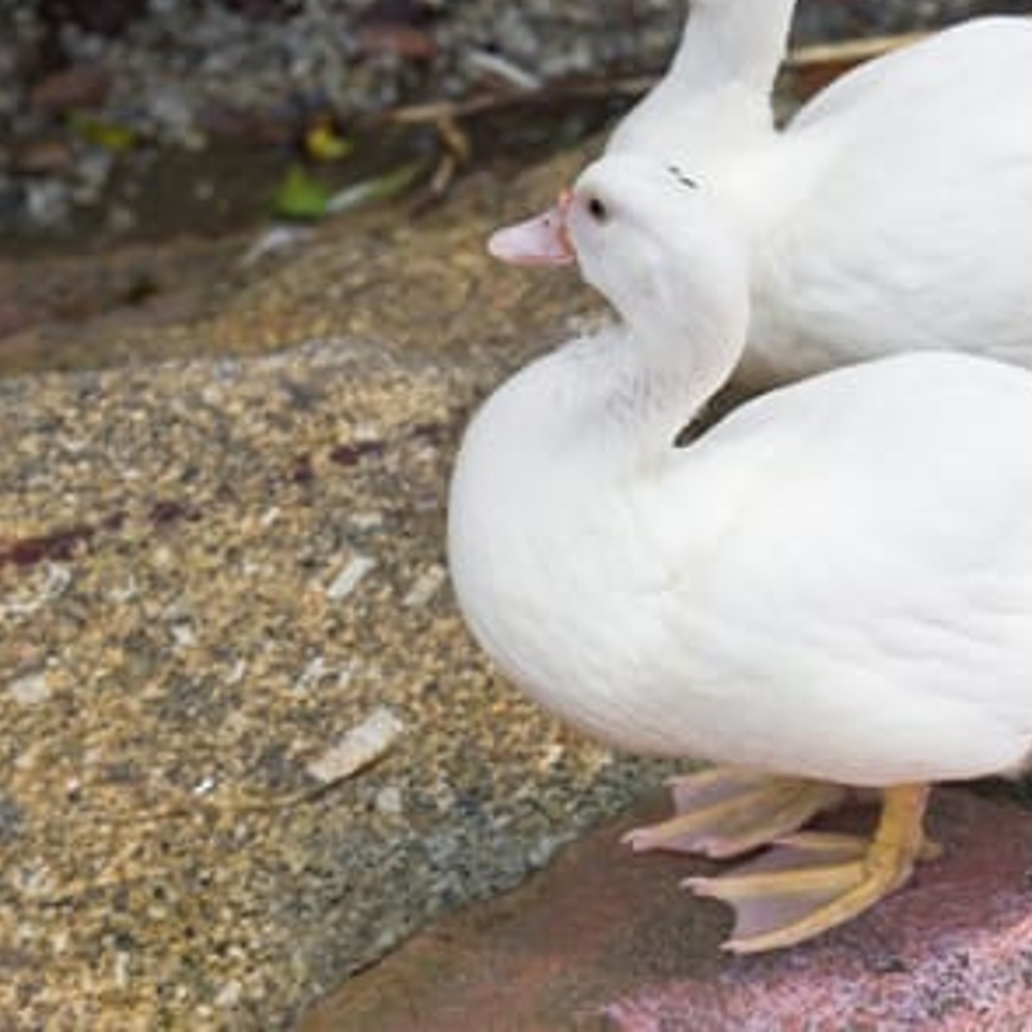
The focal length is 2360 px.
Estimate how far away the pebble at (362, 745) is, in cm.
255.5
